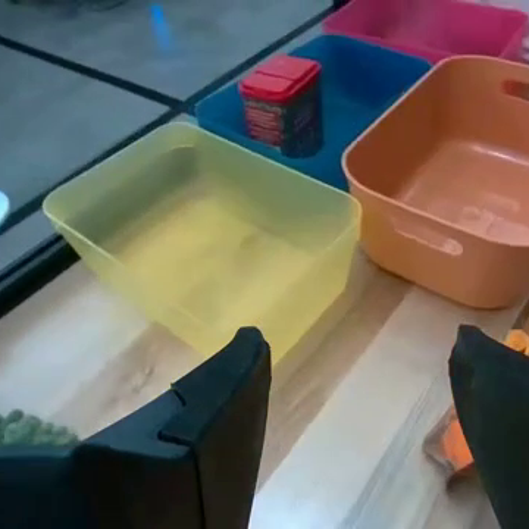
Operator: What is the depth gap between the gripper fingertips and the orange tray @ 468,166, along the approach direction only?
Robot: Only counting the approach direction, the orange tray @ 468,166 is forward of the fingertip plane by 33.6 centimetres.
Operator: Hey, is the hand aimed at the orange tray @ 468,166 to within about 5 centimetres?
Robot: no
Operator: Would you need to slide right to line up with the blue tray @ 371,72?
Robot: yes
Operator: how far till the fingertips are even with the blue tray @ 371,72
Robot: For the fingertips to be even with the blue tray @ 371,72, the arm must advance 41.1 centimetres.
